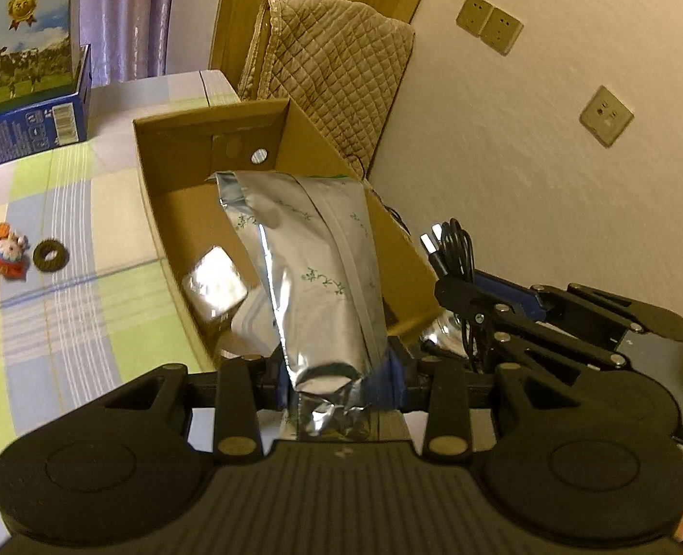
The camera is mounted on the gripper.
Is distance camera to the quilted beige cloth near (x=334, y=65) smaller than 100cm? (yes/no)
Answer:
yes
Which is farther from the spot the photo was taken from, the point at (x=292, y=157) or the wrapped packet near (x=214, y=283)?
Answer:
the point at (x=292, y=157)
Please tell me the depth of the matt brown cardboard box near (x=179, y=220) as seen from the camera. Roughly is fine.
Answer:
43cm
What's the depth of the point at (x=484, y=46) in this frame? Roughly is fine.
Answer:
62cm
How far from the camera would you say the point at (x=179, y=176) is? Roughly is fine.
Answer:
43cm
